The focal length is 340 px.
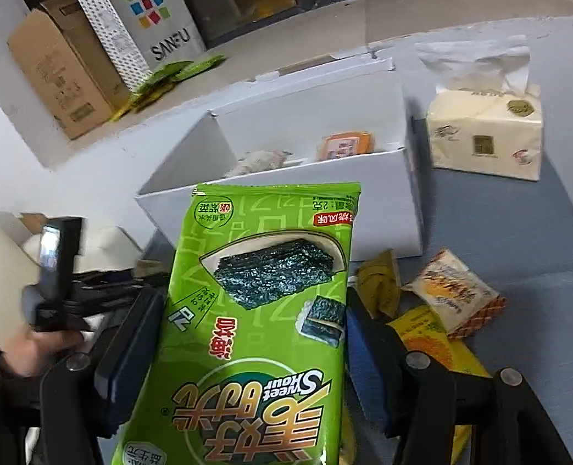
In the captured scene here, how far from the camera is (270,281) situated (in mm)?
109

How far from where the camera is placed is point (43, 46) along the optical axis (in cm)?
60.9

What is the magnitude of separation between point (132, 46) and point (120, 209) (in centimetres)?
44.1

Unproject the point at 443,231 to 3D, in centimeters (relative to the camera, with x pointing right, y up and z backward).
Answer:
(15.3, -0.2, -30.4)

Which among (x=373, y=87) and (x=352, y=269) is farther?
(x=373, y=87)

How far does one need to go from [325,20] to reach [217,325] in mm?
718

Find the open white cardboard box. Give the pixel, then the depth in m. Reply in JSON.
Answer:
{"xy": [394, 202], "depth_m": 0.257}

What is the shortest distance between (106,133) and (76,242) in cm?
49.6

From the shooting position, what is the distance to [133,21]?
0.69 metres

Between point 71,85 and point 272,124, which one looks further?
point 71,85

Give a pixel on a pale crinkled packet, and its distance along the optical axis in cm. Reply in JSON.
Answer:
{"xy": [260, 161], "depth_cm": 42.7}

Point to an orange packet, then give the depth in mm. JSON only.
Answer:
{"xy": [343, 146], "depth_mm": 368}

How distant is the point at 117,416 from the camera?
6.5cm

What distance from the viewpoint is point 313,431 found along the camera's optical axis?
0.08 m

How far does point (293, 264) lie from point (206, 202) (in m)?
0.04

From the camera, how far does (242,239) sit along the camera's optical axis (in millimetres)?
117

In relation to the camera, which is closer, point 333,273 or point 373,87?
point 333,273

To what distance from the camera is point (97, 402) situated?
0.06m

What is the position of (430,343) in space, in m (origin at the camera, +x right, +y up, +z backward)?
(0.106, -0.081, -0.219)

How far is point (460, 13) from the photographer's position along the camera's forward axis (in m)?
0.38
